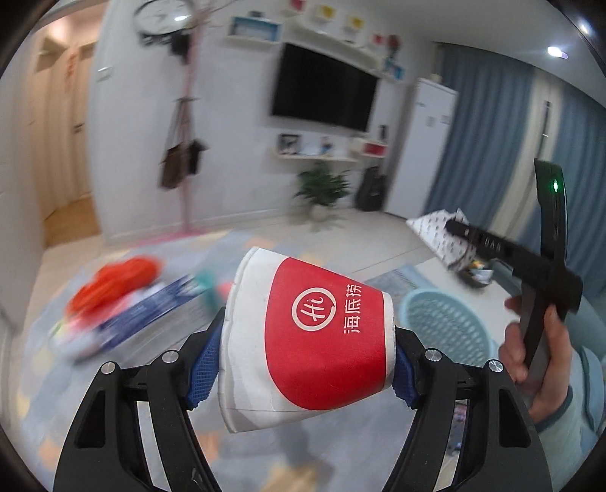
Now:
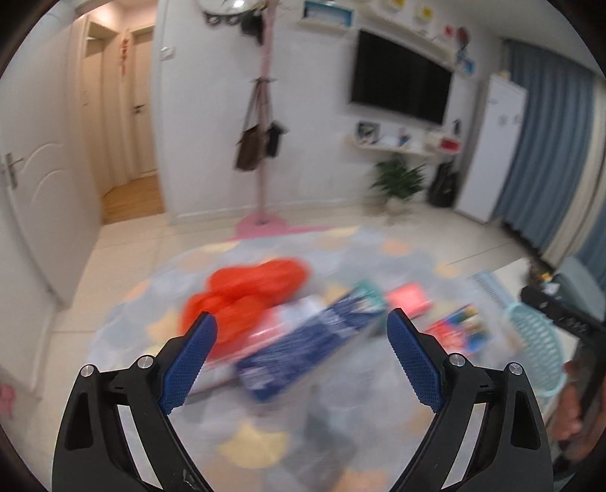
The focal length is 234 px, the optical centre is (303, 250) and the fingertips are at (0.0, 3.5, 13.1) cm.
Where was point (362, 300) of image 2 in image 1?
[189, 282]
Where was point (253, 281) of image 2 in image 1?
[114, 273]
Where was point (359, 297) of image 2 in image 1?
[188, 280]
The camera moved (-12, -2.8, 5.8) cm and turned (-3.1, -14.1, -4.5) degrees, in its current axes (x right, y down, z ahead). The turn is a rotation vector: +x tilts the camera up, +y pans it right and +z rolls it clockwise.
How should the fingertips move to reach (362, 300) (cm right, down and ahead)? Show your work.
Same point in image 1: (189, 282)
Lens distortion: too large to triangulate
Estimated depth ~ 20.2 cm
Right of the camera ~ 5.3 cm
Down from the camera ~ 4.5 cm
From the fingertips = (right, down, depth) - fingertips = (5.3, 4.5, 20.2) - (0.0, 3.5, 13.1) = (5.3, 1.0, 7.1) cm
Between the fingers? no
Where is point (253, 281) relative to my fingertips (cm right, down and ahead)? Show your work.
Same point in image 1: (114, 273)
Lens distortion: too large to triangulate
Estimated depth ~ 19.2 cm
Right of the camera = (x - centre x) * depth / focal length = (253 - 303) * 19.2 / 234 = -4.1 cm
Down from the camera = (y - centre y) * depth / focal length = (281 - 250) * 19.2 / 234 = 2.5 cm
From the fingertips = (right, down, depth) - fingertips = (-4.1, 2.5, 19.2) - (0.0, 3.5, 13.1) = (-4.1, -1.0, 6.1) cm
Between the fingers? no
